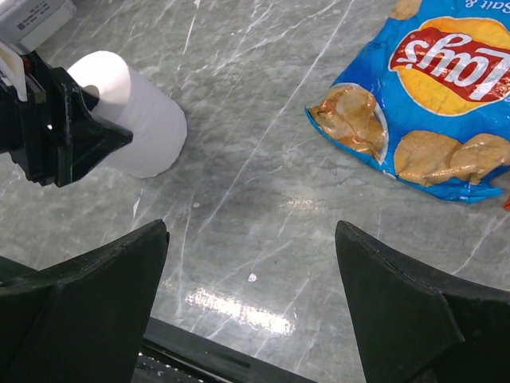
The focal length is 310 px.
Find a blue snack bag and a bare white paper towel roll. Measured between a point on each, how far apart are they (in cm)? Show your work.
Blue snack bag: at (418, 107), depth ≈ 28.1 cm
Bare white paper towel roll: at (131, 103), depth ≈ 30.3 cm
Offset in the image plane ≈ 26.8 cm
Depth offset = 30.3 − 28.1 = 2.2 cm
Straight-line distance = √(offset in the image plane² + depth offset²) = √(26.8² + 2.2²) = 26.9 cm
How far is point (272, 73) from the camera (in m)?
0.371
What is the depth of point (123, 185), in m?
0.409
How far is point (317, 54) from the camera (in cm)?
35.6
